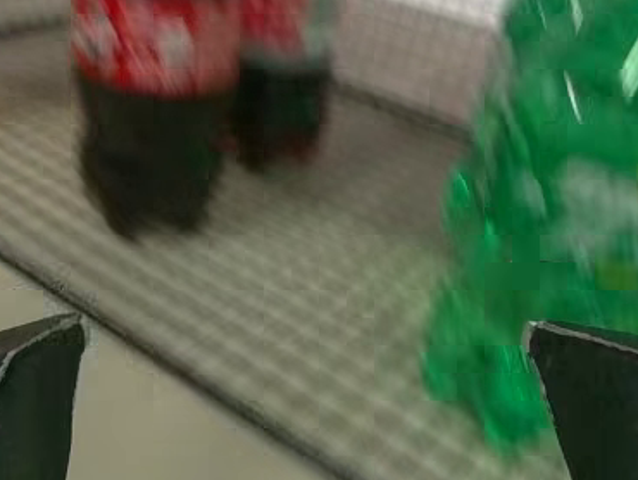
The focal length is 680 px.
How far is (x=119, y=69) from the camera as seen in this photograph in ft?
0.761

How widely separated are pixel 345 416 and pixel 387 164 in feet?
0.574

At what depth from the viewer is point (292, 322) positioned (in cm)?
24.5

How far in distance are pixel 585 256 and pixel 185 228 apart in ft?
0.520

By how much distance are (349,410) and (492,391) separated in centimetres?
4.3

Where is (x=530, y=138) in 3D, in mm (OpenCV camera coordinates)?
(50, -24, 169)

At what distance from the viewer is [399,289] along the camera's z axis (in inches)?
10.75

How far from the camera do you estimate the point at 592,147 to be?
160 mm

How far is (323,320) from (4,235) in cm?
13.0

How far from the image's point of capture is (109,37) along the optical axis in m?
0.228

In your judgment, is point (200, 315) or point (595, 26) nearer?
point (595, 26)

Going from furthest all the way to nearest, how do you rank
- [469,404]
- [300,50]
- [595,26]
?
[300,50]
[469,404]
[595,26]

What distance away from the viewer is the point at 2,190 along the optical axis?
0.285 meters

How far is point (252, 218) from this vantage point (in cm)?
29.6

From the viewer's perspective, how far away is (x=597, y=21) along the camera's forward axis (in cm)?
15.7

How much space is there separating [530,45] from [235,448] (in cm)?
13.1

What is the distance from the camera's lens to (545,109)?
0.543 feet

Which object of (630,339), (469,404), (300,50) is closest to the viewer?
(630,339)

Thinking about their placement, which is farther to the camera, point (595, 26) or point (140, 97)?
point (140, 97)

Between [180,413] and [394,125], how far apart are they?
0.243 meters

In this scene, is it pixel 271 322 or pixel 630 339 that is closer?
pixel 630 339

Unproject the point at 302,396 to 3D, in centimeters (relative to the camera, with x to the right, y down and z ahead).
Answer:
(-0.5, 4.9, 21.4)

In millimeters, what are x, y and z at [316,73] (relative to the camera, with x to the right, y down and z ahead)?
(-1, -75, 313)
